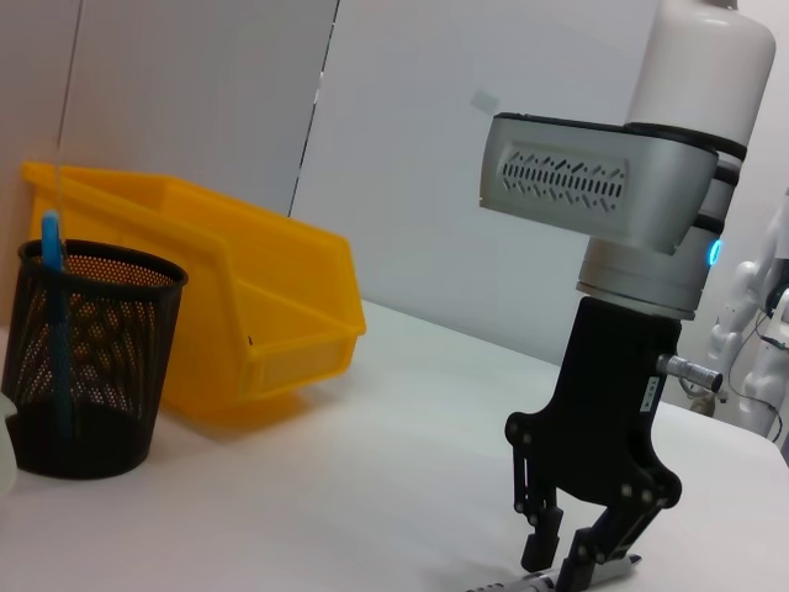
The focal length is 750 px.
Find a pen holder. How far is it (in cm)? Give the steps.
Position in the image: (86, 358)
Opposite edges: (56, 478), (107, 244)
Apparent span = √((107 - 56)² + (478 - 244)²) = 239 px
Actual span ≈ 12.9 cm
Depth = focal length · actual span / apparent span = 750 · 12.9 / 239 = 40.5 cm
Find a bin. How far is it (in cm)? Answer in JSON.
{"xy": [285, 310], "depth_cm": 57.1}
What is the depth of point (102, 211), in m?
0.481
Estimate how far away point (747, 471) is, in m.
0.660
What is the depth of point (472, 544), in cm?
41.6
